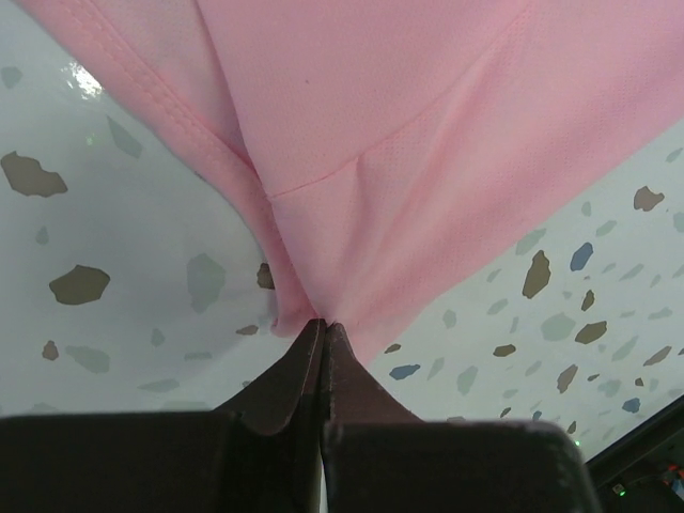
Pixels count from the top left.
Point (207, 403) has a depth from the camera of 18.3 centimeters.
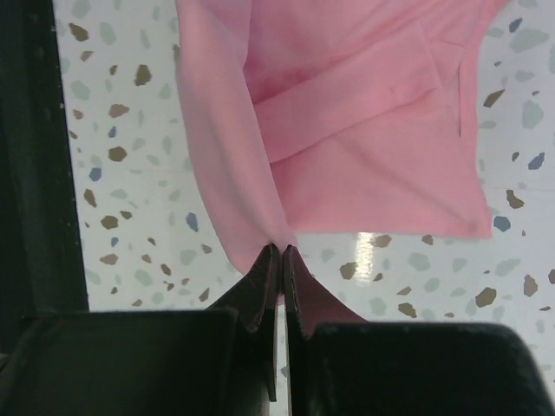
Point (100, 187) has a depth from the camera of 33.6 centimeters.
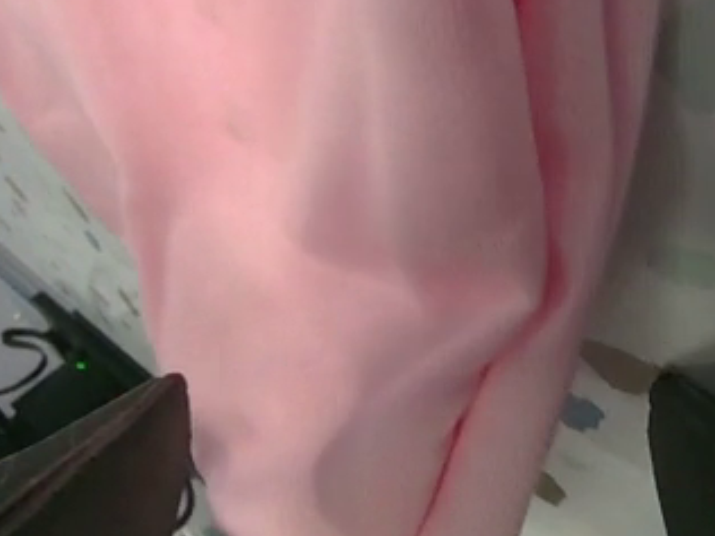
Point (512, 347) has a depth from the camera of 11.8 centimeters.
